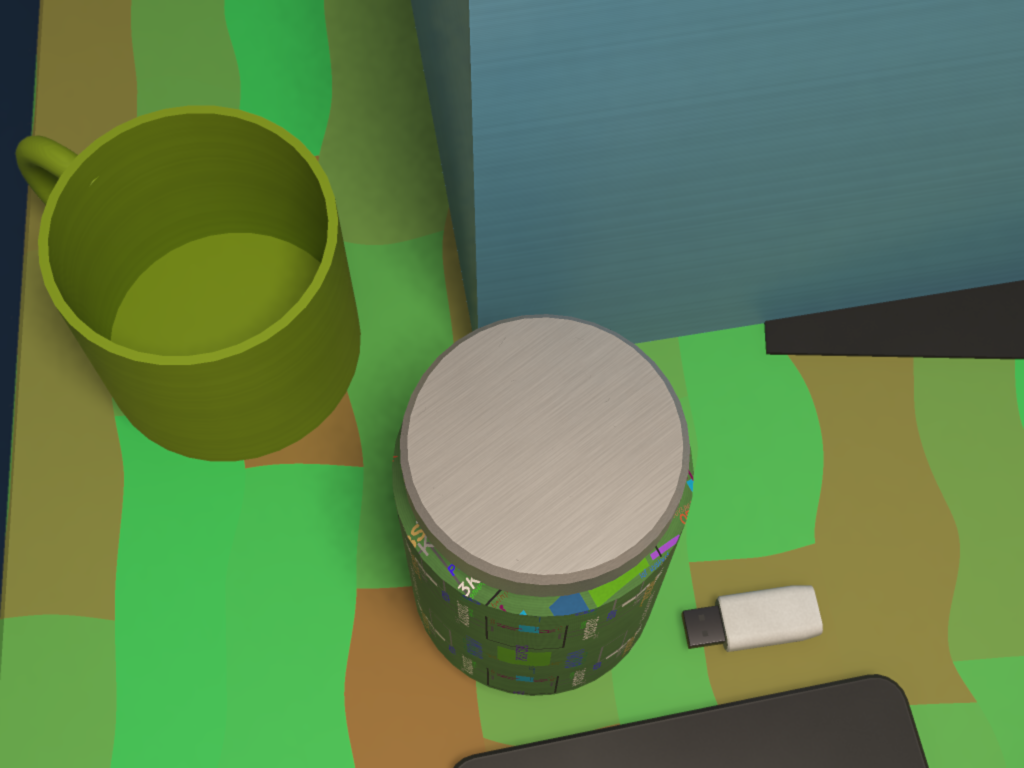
I need to know if the plug at (x=755, y=619) is closer than 30 centimetres to the camera.
(A) Yes
(B) No
(B) No
how far away is the mug at (x=201, y=276) from the camera in this shot
(A) 88.2 centimetres
(B) 51.9 centimetres
(B) 51.9 centimetres
How much distance separates the camera from the jar at (x=540, y=499)?
(A) 89.8 centimetres
(B) 35.7 centimetres
(C) 56.7 centimetres
(D) 142.4 centimetres
(B) 35.7 centimetres
Depth estimate for the spot at pixel (x=238, y=123), please.
(A) 158.8 centimetres
(B) 45.9 centimetres
(C) 85.4 centimetres
(D) 295.2 centimetres
(B) 45.9 centimetres
Looking at this photo, what's the depth of the spot at pixel (x=8, y=178)?
(A) 52.0 centimetres
(B) 159.2 centimetres
(C) 278.5 centimetres
(D) 91.0 centimetres
(B) 159.2 centimetres
Say how far the spot at pixel (x=8, y=178) is from the plug at (x=755, y=619).
(A) 629.0 centimetres
(B) 289.5 centimetres
(C) 1366.9 centimetres
(D) 133.2 centimetres
(D) 133.2 centimetres
Find which of the spot at pixel (x=656, y=185) and the spot at pixel (x=141, y=278) lies farther from the camera.
(A) the spot at pixel (x=656, y=185)
(B) the spot at pixel (x=141, y=278)
(B) the spot at pixel (x=141, y=278)
